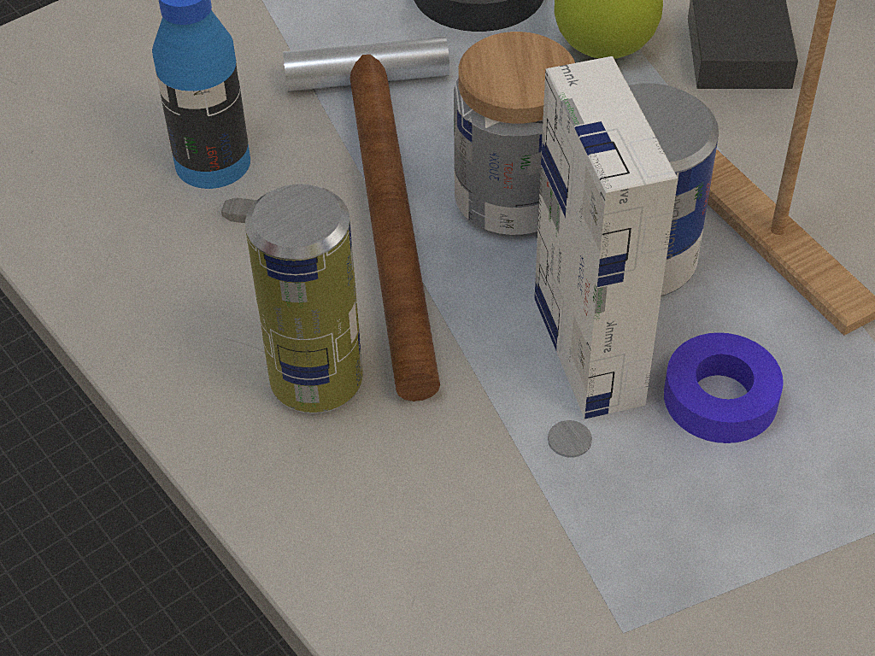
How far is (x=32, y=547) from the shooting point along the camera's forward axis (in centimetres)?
191.6

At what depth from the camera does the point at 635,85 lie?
86.9 centimetres

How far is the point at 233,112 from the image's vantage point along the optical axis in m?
0.945

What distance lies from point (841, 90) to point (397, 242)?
0.337 metres

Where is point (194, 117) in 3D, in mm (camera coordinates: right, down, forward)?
(-148, -128, 933)

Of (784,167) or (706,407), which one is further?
(784,167)

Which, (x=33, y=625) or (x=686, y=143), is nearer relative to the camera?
(x=686, y=143)

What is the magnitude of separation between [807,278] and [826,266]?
0.055 ft

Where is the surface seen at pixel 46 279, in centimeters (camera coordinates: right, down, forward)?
(-23.7, -2.9, 92.9)

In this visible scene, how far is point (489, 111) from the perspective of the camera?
0.873 metres

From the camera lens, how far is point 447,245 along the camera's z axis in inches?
37.08

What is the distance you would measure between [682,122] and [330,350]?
23.2 centimetres

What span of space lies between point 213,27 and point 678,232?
298mm

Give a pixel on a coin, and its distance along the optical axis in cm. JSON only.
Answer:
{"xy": [569, 438], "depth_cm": 84.2}

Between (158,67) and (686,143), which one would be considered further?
(158,67)

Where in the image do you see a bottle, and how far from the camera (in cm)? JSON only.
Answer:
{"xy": [201, 95], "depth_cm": 92.0}

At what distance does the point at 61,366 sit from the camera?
6.909 feet

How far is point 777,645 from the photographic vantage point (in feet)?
2.495

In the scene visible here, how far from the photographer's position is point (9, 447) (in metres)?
2.018
